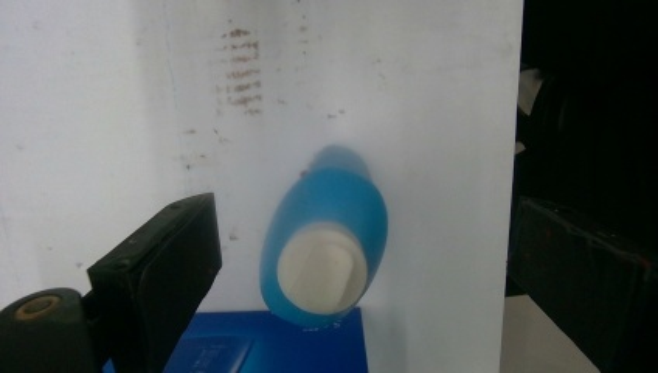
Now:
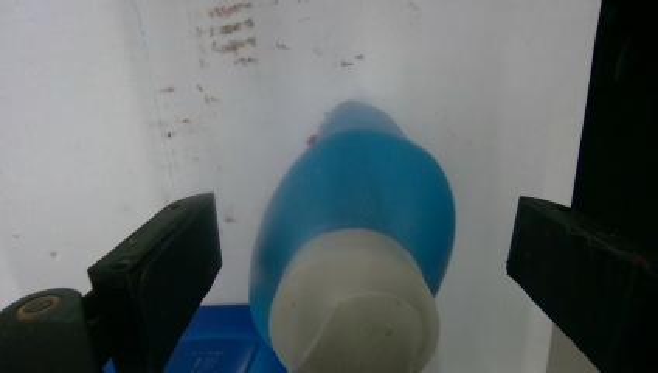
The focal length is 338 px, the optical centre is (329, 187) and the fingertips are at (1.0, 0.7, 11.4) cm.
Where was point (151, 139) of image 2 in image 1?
[173, 169]
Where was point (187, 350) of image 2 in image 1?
[191, 345]
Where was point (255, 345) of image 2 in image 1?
[251, 341]
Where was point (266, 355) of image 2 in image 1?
[260, 347]
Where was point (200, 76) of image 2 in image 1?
[217, 122]
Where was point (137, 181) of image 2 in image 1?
[158, 203]
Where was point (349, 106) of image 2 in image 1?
[331, 149]
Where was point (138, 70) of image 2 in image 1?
[168, 116]
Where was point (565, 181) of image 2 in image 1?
[502, 210]
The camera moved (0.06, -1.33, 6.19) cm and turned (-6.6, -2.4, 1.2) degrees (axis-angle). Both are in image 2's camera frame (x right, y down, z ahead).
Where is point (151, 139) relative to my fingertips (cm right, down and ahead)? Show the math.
Match in image 1: (173, 169)
Lens distortion: small
With the camera's turn undone = (173, 169) rotated by (6.6, 2.4, -1.2) degrees = (187, 133)
Parallax in x = 187 - 151 = 36 px
Pixels from centre = 187 - 329 = -142 px
Depth = (focal length * move right - pixels from centre * move ahead) / parallax = (338 * 0.06 - (-142) * 6.19) / 36 = (20.28 - (-878.98)) / 36 = 899.26 / 36 = 25.0 cm
Right of the camera = (x - centre x) * depth / focal length = (151 - 329) * 25.0 / 338 = -13.2 cm
Down from the camera = (y - centre y) * depth / focal length = (139 - 187) * 25.0 / 338 = -3.6 cm
From the fingertips = (right, down, depth) - fingertips = (-13.2, -3.6, 25.0) - (1.0, 0.7, 11.4) = (-14.2, -4.3, 13.6) cm
Would the fingertips close on that exact spot? no
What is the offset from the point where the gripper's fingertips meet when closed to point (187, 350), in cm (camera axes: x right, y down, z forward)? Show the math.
Match in image 1: (191, 345)
Lens distortion: small
With the camera's turn undone = (191, 345) rotated by (6.6, 2.4, -1.2) degrees = (216, 300)
Parallax in y = 300 - 350 = -50 px
Pixels from centre = 300 - 187 = 113 px
Depth = (focal length * move down - pixels from centre * move ahead) / parallax = (338 * (-1.33) - 113 * 6.19) / (-50) = (-449.54 - 699.47) / (-50) = -1149.01 / (-50) = 23.0 cm
Right of the camera ~ -9.8 cm
Down from the camera ~ 11.2 cm
From the fingertips = (right, down, depth) - fingertips = (-9.8, 11.2, 23.0) - (1.0, 0.7, 11.4) = (-10.8, 10.5, 11.6) cm
Would the fingertips close on that exact spot? no
